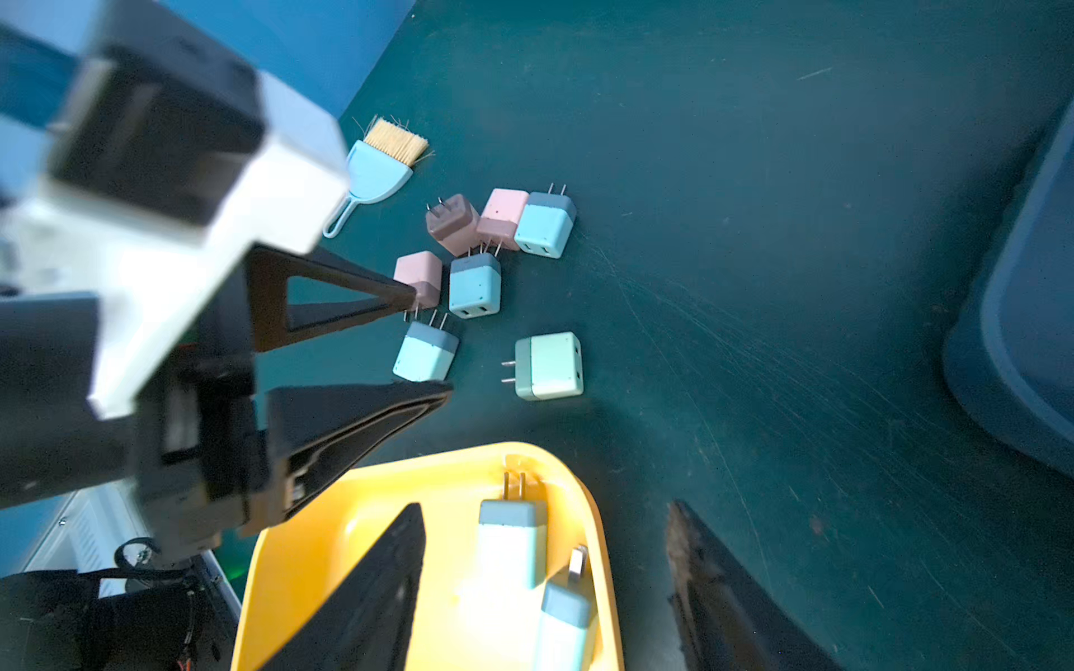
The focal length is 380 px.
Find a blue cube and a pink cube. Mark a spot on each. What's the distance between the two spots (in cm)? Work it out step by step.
Blue cube: at (475, 271), depth ≈ 32.6 cm
Pink cube: at (419, 269), depth ≈ 35.2 cm
Difference in the image plane ≈ 5.7 cm
Depth difference = 35.2 − 32.6 = 2.6 cm
Total distance = √(difference in the image plane² + depth difference²) = √(5.7² + 2.6²) = 6.3 cm
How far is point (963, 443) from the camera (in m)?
0.199
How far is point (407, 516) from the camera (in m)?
0.088
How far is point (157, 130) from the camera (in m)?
0.079
